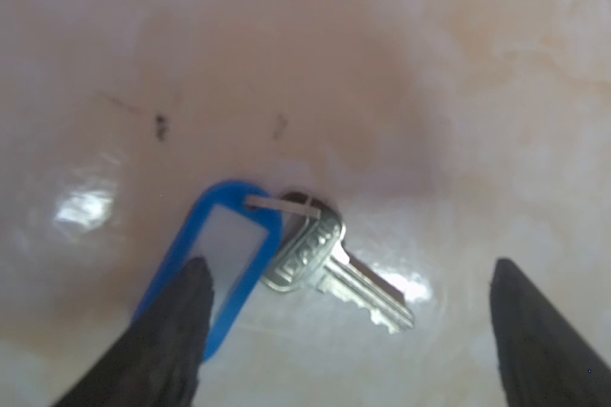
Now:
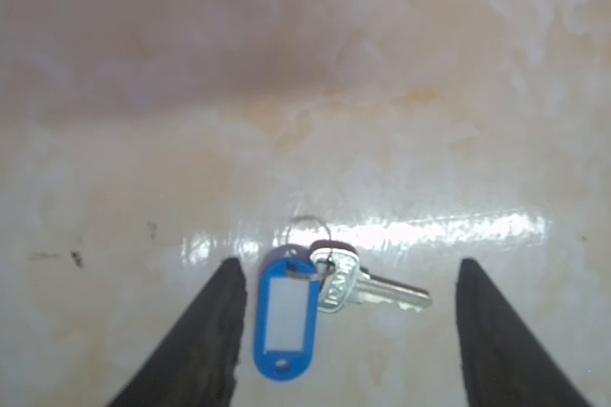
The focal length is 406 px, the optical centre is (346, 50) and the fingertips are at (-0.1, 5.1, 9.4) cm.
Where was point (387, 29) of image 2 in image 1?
out of view
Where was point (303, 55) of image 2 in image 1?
out of view
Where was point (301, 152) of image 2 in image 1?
[489, 101]
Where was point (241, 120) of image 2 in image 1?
[444, 30]
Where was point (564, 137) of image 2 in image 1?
out of view
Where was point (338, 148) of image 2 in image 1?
[527, 113]
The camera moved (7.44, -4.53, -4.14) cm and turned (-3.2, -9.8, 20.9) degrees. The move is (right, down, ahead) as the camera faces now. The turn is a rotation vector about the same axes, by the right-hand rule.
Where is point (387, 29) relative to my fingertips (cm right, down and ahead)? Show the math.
In image 1: out of view, so can't triangulate
Depth by eye ~ 14.3 cm
Right of the camera = (x - centre x) * depth / focal length = (387 - 346) * 14.3 / 406 = 1.4 cm
Down from the camera = (y - centre y) * depth / focal length = (29 - 50) * 14.3 / 406 = -0.7 cm
Offset = (right, down, depth) - fingertips = (1.4, -0.7, 14.3) - (-0.1, 5.1, 9.4) = (1.5, -5.8, 4.9) cm
Between the fingers? no
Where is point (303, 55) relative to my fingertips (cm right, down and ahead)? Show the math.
In image 1: out of view, so can't triangulate
Depth by eye ~ 14.0 cm
Right of the camera = (x - centre x) * depth / focal length = (303 - 346) * 14.0 / 406 = -1.5 cm
Down from the camera = (y - centre y) * depth / focal length = (55 - 50) * 14.0 / 406 = 0.2 cm
Offset = (right, down, depth) - fingertips = (-1.5, 0.2, 14.0) - (-0.1, 5.1, 9.4) = (-1.4, -4.9, 4.6) cm
Between the fingers? no
